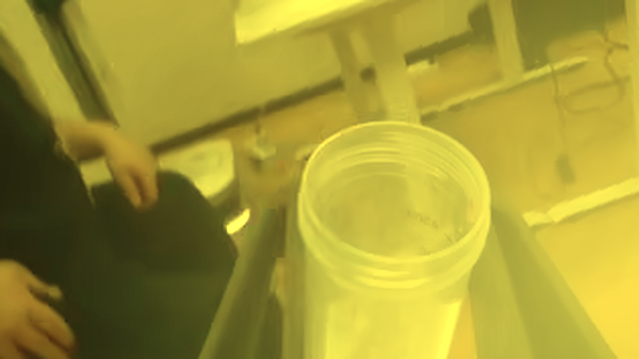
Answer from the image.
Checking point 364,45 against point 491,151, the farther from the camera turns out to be point 364,45.
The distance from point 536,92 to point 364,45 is 3.3 ft.
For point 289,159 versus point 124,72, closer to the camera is point 289,159.
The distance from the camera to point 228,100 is 10.4 ft.
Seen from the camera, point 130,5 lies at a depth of 9.6 ft.
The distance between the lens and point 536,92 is 8.0 ft.
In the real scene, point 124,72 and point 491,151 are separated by 5.8 ft, point to point.
